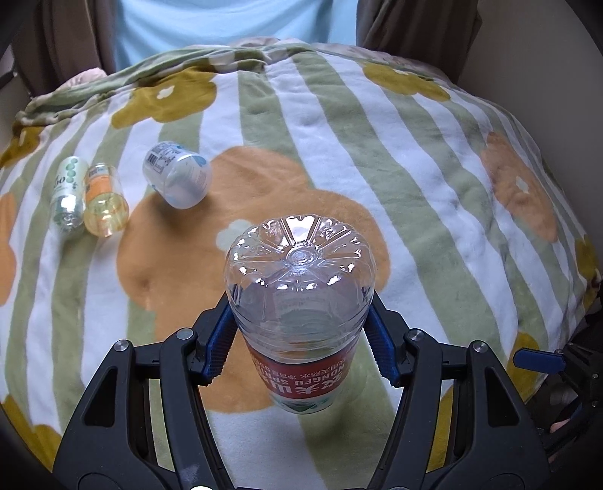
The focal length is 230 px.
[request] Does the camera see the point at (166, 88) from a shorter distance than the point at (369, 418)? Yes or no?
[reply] No.
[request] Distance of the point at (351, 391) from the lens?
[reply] 13.4 cm.
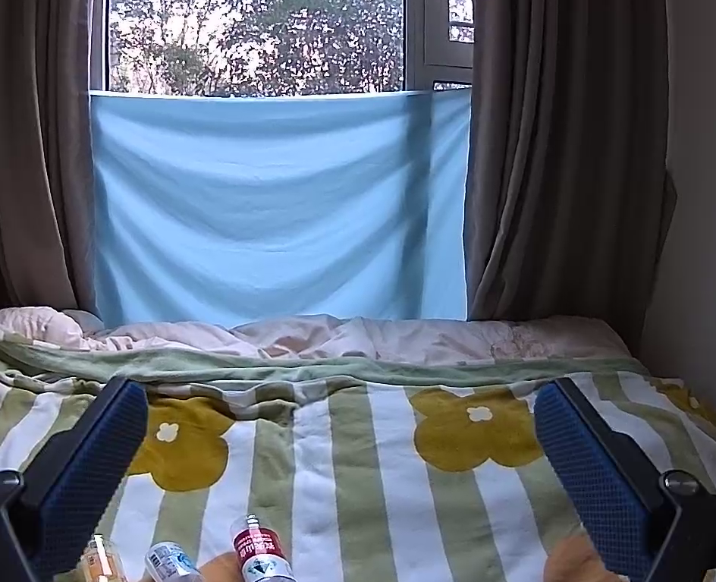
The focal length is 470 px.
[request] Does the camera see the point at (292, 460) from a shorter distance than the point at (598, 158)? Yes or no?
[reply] Yes.
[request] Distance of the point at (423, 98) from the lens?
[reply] 113.1 cm.
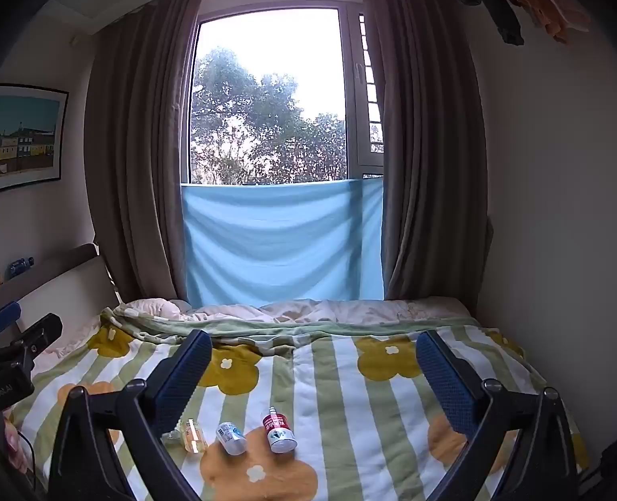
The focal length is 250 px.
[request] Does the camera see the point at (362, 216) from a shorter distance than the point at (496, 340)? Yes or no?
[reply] No.
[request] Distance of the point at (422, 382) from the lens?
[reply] 56.0 cm.
